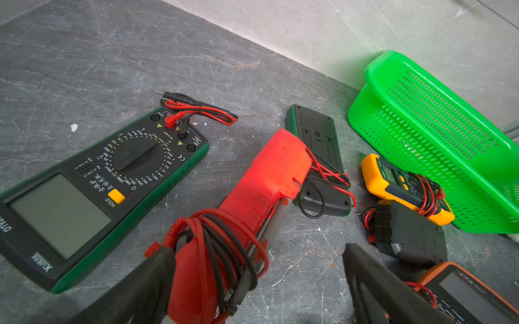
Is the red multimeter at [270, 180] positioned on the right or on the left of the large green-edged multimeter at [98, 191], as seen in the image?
Right.
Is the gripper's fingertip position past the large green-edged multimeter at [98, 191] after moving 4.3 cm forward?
Nope.
